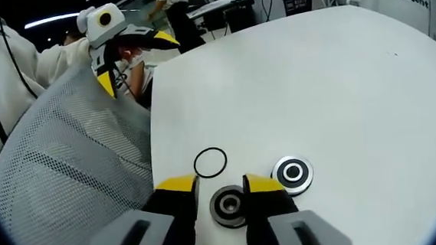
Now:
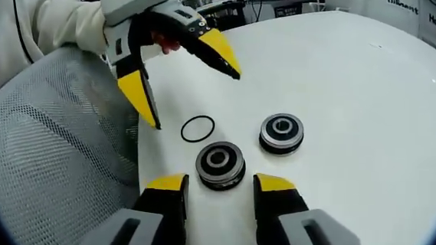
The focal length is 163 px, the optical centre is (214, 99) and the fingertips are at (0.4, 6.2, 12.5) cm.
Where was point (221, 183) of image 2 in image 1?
[232, 224]
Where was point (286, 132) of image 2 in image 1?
[297, 180]
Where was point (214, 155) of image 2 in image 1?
[227, 201]
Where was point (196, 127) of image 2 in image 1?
[209, 161]
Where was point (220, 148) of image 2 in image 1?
[232, 194]
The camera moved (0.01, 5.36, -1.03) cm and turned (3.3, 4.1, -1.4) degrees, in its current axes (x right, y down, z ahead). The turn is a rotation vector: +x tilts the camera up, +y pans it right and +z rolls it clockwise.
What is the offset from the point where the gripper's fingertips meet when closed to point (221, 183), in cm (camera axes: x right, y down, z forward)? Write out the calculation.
In image 1: (232, 224)
Lens distortion: too large to triangulate
Depth ~ 11.8 cm
Right of the camera ~ 0.5 cm
Down from the camera ~ 6.7 cm
From the fingertips = (right, down, depth) - fingertips = (0.5, 6.7, 11.8) - (0.4, 6.2, 12.5) = (0.1, 0.5, -0.7) cm
Between the fingers? yes
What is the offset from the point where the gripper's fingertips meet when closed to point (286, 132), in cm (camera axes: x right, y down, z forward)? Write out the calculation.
In image 1: (297, 180)
Lens distortion: too large to triangulate
Depth ~ 13.4 cm
Right of the camera ~ 6.5 cm
Down from the camera ~ 3.0 cm
From the fingertips = (right, down, depth) - fingertips = (6.5, 3.0, 13.4) - (0.4, 6.2, 12.5) = (6.1, -3.2, 0.9) cm
Between the fingers? no
